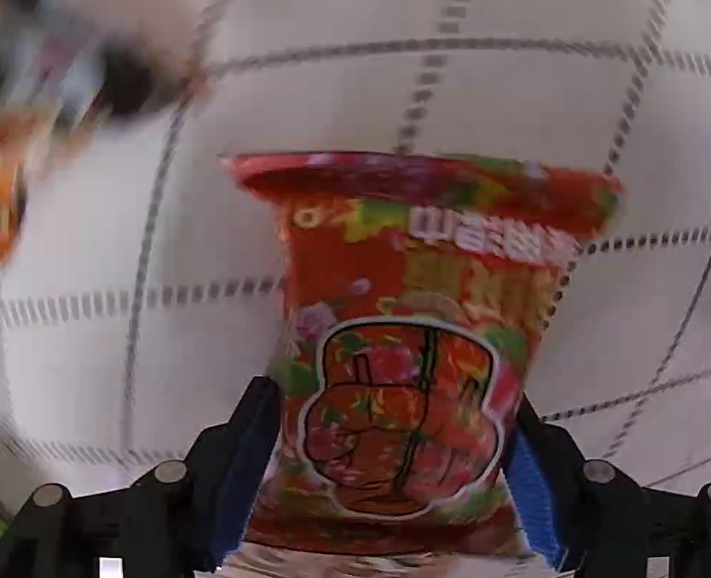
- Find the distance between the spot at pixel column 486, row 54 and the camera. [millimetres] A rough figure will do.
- It's about 121 mm away.
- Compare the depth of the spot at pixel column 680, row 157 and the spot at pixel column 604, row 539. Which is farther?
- That would be the spot at pixel column 680, row 157.
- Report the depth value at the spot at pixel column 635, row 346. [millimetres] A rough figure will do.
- The depth is 174 mm.
